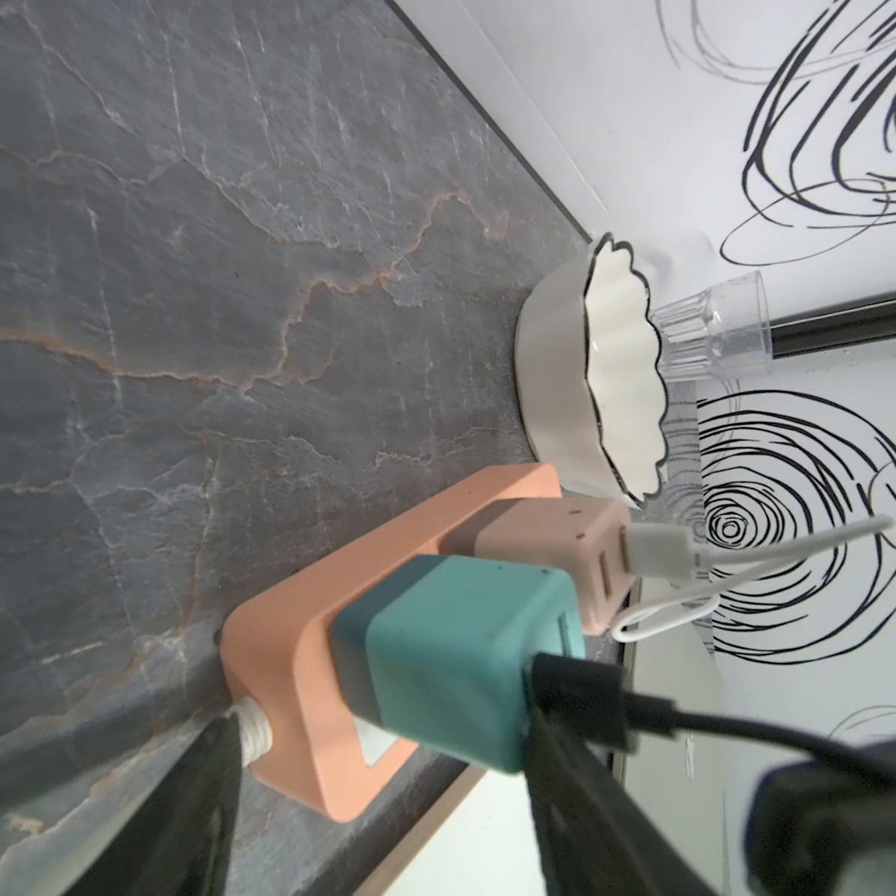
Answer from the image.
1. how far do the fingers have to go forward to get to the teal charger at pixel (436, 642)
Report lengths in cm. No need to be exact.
1 centimeter.
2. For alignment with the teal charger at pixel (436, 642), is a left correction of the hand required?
No.
